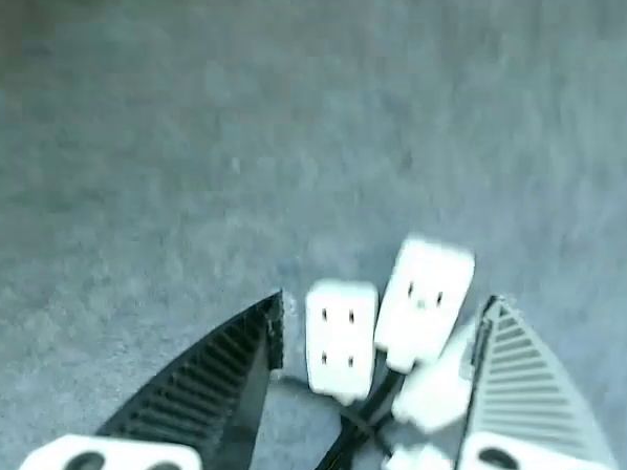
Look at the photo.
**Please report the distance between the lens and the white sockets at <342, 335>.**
approximately 203 millimetres

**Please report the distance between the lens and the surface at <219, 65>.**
approximately 225 millimetres

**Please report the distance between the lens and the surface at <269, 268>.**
approximately 228 millimetres

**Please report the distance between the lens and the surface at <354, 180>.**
approximately 214 millimetres

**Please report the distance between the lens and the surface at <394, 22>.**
approximately 206 millimetres

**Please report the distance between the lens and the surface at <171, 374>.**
approximately 94 millimetres

